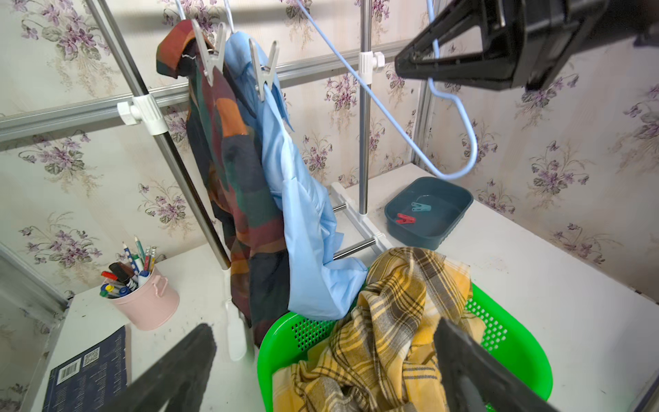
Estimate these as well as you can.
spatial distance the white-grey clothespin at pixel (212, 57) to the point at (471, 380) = 29 centimeters
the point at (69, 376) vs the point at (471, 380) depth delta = 36 centimeters
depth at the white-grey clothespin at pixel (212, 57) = 23 centimeters
